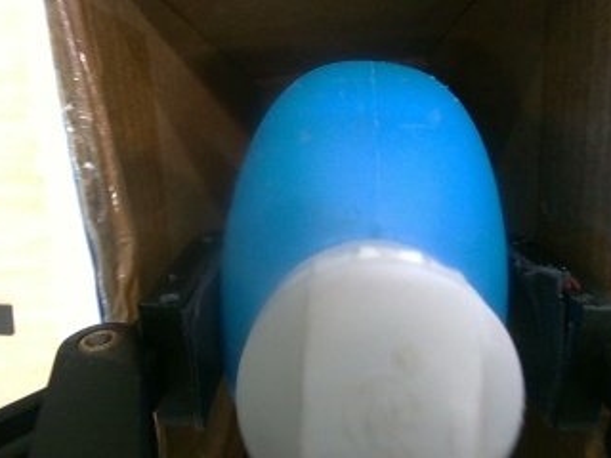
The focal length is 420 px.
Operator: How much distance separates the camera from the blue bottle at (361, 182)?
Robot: Estimated at 0.071 m.
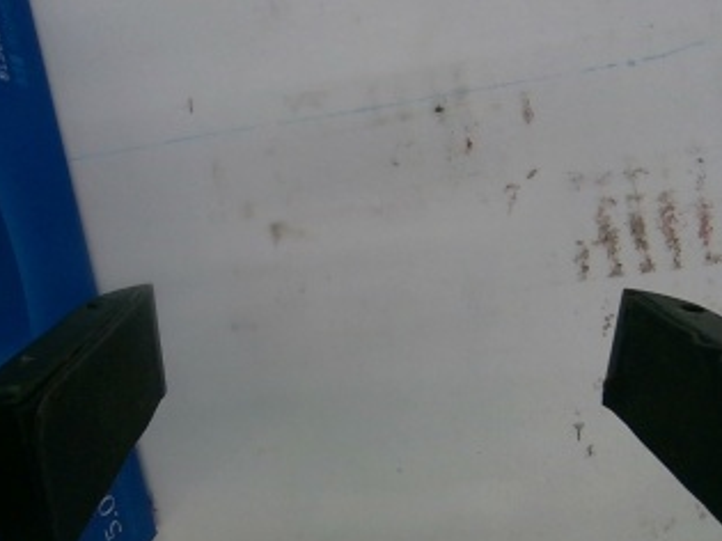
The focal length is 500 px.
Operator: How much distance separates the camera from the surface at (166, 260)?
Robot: Estimated at 0.197 m.
